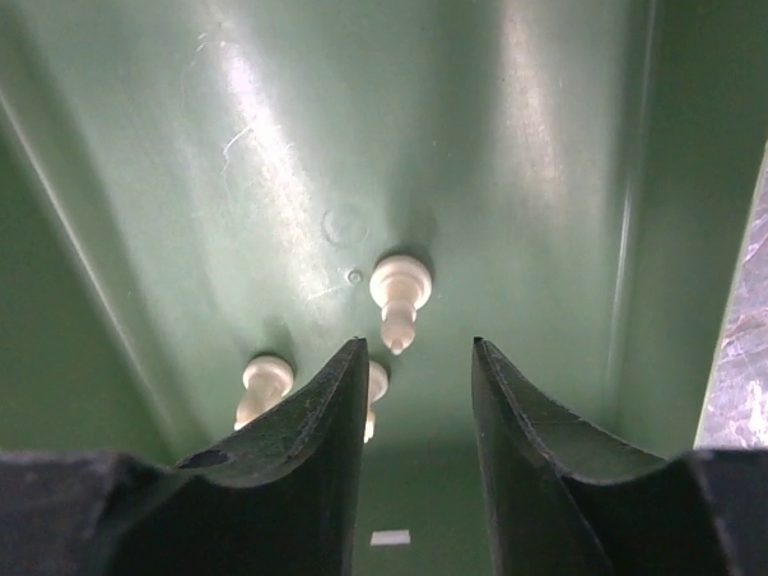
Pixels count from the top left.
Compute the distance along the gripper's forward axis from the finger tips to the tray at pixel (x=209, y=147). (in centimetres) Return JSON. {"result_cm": 4.8}
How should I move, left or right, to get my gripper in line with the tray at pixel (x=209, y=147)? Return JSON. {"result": "left"}
